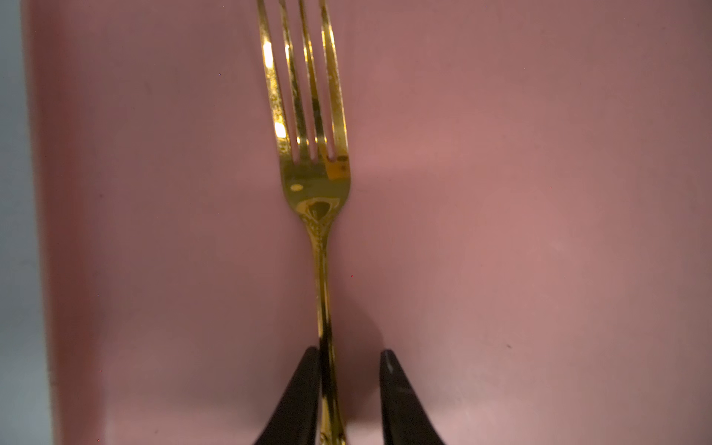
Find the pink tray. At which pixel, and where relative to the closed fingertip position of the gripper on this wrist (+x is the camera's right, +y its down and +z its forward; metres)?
[539,230], offset (0.072, -0.046, 0.001)

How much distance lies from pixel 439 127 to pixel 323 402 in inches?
4.20

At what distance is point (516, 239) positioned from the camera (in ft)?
0.316

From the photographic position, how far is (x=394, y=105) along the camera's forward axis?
0.097 metres

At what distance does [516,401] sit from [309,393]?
8.1cm

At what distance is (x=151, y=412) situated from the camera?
9.6cm

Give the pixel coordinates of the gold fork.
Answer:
(314, 184)

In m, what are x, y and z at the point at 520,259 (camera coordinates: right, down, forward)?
(0.065, 0.015, 0.096)

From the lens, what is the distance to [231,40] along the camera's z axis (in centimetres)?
9.7

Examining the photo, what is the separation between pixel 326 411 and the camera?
93 mm

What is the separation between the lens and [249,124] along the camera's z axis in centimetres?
9.7

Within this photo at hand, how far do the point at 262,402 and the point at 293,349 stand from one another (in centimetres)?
2.3

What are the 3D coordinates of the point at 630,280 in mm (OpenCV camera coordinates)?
(107, 23, 96)

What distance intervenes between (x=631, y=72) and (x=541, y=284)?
0.085 meters

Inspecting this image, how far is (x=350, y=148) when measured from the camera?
0.317ft

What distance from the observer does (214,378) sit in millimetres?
96
